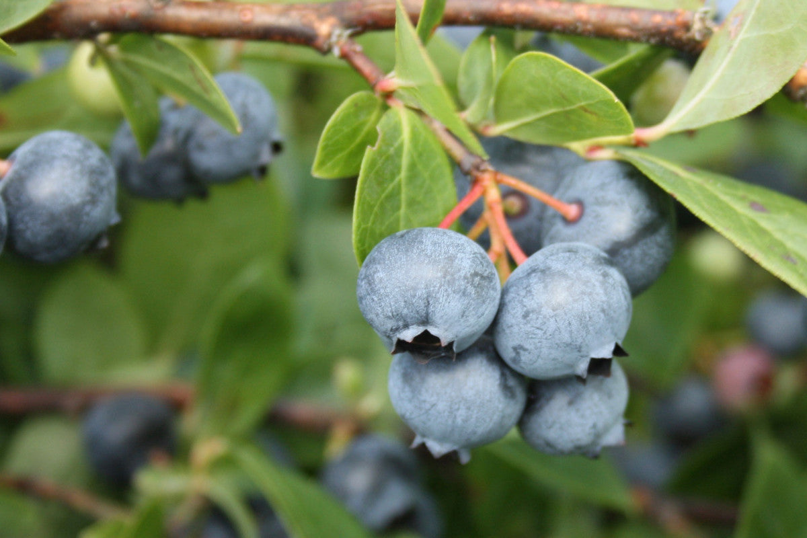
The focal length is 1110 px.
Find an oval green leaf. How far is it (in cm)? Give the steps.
Location: (401, 181)
Edge pixels: (359, 263), (422, 122)
Size in the image = √((422 - 359)² + (263 - 122)²) = 154 px
Real size ≈ 1.6 cm
Distance = focal length × real size / size in the image = 1110 × 1.6 / 154 = 11.5 cm
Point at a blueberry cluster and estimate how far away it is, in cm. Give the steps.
Location: (524, 318)
Edge pixels: (407, 424), (652, 185)
Size in the image = √((652 - 407)² + (424 - 185)²) = 342 px
Real size ≈ 3.4 cm
Distance = focal length × real size / size in the image = 1110 × 3.4 / 342 = 11.0 cm
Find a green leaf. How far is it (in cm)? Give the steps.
Location: (245, 349)
Edge pixels: (223, 432), (269, 259)
Size in the image = √((269 - 223)² + (432 - 259)²) = 179 px
Real size ≈ 2.8 cm
Distance = focal length × real size / size in the image = 1110 × 2.8 / 179 = 17.4 cm
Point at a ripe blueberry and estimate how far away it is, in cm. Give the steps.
Location: (562, 312)
Edge pixels: (508, 364), (612, 262)
Size in the image = √((612 - 508)² + (364 - 262)²) = 146 px
Real size ≈ 1.4 cm
Distance = focal length × real size / size in the image = 1110 × 1.4 / 146 = 10.6 cm
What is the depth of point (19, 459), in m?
0.175
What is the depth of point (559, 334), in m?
0.106
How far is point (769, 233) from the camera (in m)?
0.113
